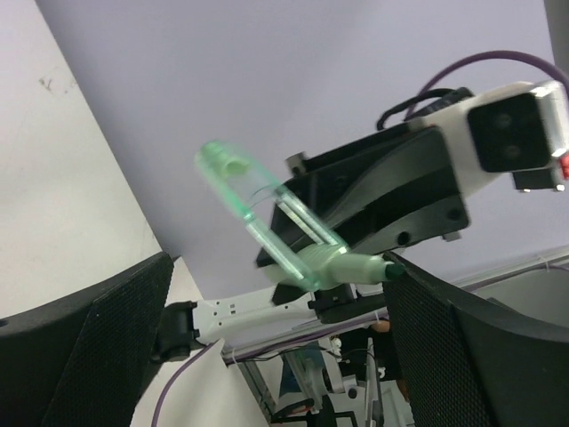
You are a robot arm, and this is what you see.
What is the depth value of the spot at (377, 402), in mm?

719 mm

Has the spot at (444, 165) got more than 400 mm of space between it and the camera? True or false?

false

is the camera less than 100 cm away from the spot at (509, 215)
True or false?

true

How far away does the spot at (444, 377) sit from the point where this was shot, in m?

0.089 m

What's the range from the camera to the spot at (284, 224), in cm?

17.5 cm

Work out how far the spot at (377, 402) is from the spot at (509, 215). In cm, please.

50.5 cm

